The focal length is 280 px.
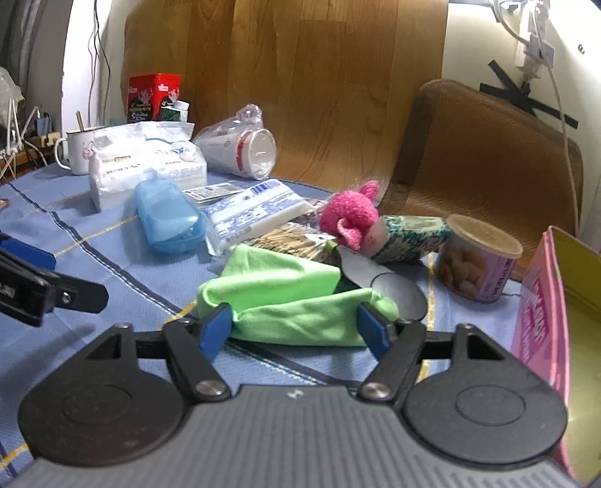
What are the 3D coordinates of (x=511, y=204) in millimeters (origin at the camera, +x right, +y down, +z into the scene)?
(350, -61, 348)

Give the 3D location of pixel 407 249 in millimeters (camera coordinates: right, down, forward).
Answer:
(98, 6, 226)

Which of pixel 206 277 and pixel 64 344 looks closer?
pixel 64 344

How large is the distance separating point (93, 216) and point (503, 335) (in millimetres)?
421

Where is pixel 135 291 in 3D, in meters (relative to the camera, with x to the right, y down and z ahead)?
(-0.115, 0.036, 0.180)

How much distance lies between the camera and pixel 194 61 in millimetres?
498

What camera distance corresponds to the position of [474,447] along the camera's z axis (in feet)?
0.108

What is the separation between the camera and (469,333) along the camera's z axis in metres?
0.077

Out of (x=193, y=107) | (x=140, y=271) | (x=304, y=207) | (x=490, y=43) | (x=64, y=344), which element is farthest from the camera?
(x=193, y=107)

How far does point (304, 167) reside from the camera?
49.7 centimetres

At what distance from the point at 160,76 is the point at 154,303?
0.465 m

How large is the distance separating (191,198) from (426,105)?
1.263ft

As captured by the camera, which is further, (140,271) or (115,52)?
(115,52)

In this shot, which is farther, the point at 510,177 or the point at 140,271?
the point at 510,177

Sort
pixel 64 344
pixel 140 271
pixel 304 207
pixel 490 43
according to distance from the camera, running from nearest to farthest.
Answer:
pixel 64 344, pixel 140 271, pixel 304 207, pixel 490 43

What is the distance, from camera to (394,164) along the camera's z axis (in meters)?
0.453

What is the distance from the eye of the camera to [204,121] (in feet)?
1.812

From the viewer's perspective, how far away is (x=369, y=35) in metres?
0.375

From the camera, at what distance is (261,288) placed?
0.145 meters

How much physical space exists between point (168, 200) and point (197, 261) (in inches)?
2.74

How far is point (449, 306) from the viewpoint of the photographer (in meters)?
0.203

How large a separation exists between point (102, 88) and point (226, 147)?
0.584 metres

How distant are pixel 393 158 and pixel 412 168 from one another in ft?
0.144
